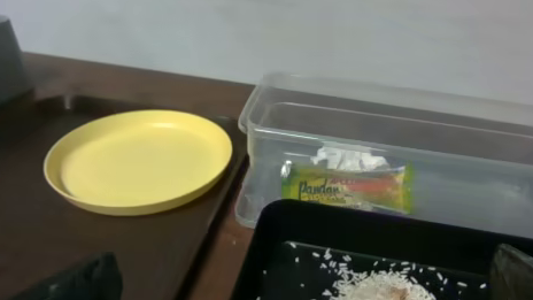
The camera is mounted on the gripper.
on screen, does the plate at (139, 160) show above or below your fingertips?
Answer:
above
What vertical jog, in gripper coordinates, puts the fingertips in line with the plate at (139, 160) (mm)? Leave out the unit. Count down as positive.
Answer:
112
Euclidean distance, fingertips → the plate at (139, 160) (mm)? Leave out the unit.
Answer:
352
